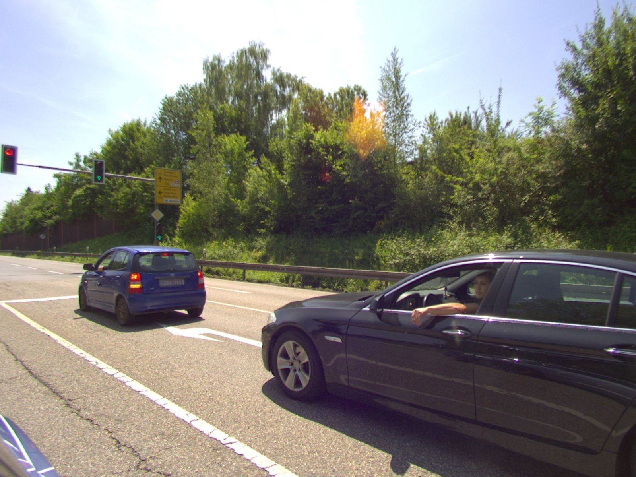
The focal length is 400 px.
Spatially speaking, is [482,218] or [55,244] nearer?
[482,218]

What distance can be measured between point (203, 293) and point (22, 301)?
563 centimetres

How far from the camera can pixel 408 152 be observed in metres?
18.5

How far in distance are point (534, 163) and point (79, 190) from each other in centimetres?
5178

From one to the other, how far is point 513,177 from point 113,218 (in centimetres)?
3881

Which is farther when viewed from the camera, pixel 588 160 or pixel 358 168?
pixel 358 168

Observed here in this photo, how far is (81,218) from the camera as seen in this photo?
47.4 meters

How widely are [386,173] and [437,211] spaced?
125 inches

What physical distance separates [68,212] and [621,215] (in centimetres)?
5389

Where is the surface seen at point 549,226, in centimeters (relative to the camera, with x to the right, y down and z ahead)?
(784, -40, 1321)

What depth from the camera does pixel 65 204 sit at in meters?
51.4

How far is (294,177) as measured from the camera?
20190 mm

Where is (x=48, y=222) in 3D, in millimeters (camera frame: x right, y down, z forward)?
(-34573, -2040, 51999)

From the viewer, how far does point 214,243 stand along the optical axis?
26843 millimetres

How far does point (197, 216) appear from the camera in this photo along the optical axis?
96.5ft

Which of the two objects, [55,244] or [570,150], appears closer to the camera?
[570,150]

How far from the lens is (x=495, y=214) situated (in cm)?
1449

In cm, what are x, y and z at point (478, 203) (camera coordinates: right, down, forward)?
(641, -136, 1564)

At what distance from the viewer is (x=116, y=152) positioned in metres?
45.4

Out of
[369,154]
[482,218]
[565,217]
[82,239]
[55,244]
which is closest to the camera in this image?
[565,217]

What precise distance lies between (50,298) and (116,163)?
3779cm

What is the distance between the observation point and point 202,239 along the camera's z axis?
28.1m

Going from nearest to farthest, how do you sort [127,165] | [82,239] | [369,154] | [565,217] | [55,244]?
[565,217] < [369,154] < [127,165] < [82,239] < [55,244]
